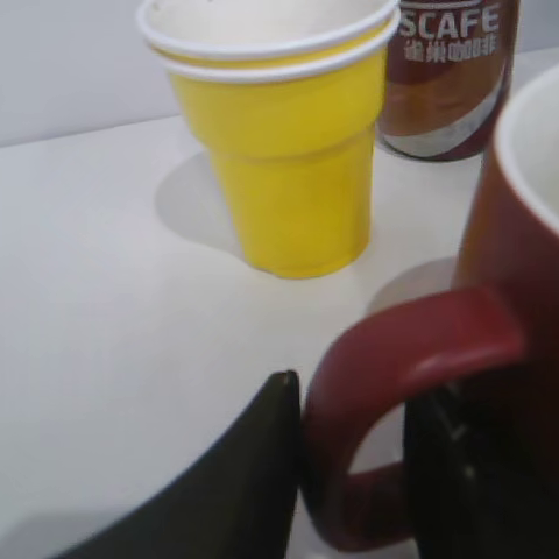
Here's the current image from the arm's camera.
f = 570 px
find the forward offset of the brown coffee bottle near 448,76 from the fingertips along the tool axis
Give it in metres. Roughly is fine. 0.13
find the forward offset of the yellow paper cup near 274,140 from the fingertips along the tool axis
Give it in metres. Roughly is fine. 0.05
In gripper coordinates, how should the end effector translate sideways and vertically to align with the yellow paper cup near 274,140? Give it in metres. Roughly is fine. left 0.02, up 0.05
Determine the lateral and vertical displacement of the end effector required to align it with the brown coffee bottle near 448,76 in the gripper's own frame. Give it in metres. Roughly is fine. right 0.04, up 0.06
